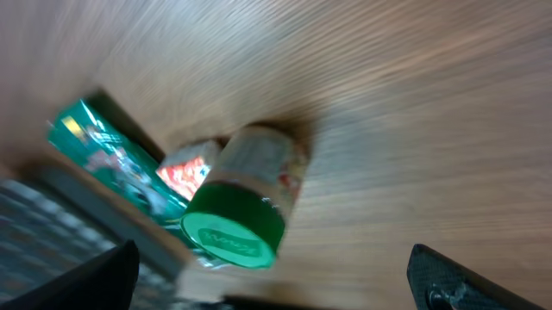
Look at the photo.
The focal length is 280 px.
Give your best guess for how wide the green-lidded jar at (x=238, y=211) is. 2.3 in
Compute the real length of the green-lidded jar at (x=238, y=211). 3.9 in
